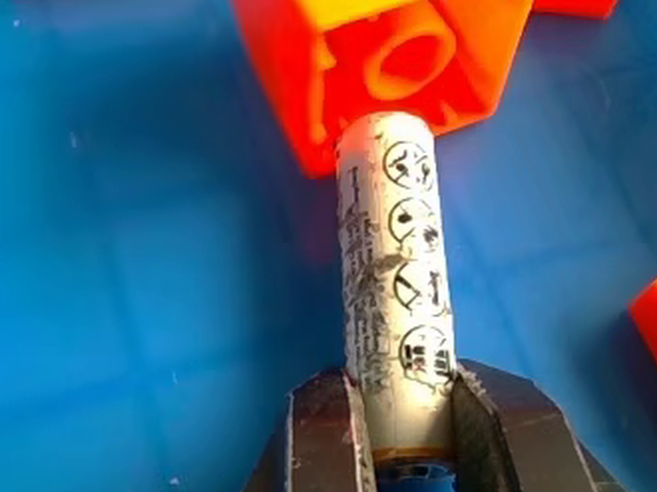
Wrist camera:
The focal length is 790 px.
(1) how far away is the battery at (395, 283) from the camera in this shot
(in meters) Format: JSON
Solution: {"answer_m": 0.098}
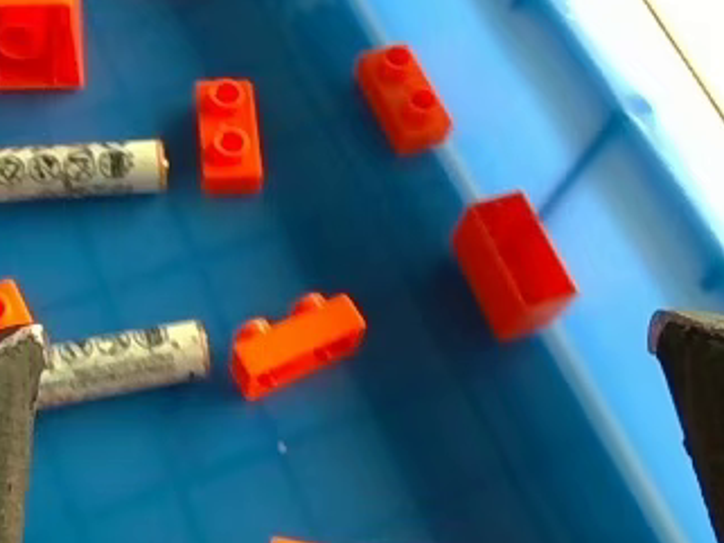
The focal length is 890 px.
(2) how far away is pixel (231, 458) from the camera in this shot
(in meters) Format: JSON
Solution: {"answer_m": 0.197}
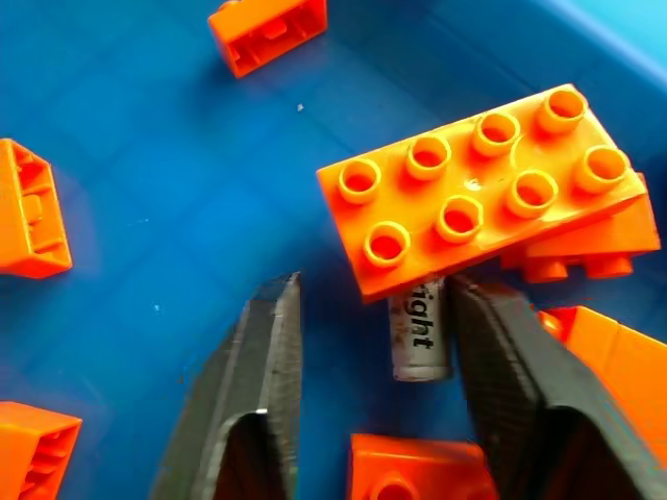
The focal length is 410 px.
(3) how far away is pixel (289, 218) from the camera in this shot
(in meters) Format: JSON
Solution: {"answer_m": 0.107}
